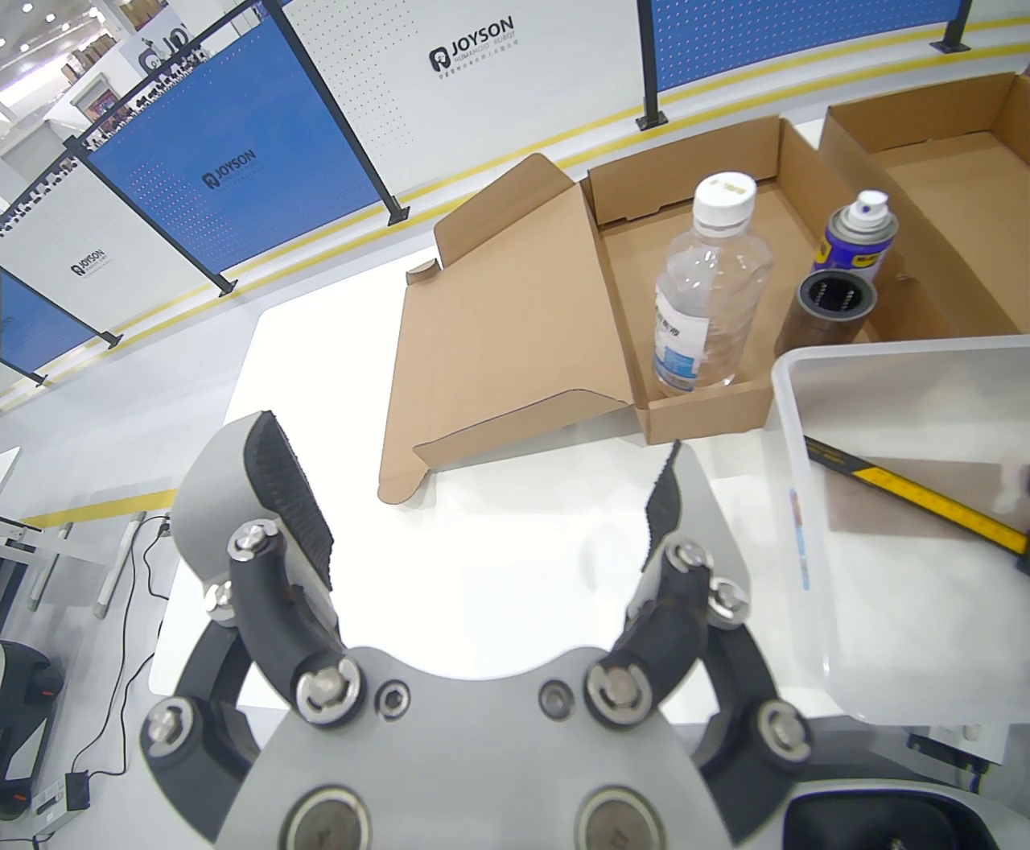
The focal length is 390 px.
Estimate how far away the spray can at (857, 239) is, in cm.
24.3
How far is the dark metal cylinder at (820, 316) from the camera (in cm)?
25.5
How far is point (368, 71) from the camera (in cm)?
175.1
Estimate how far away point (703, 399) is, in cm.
27.1
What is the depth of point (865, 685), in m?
0.218
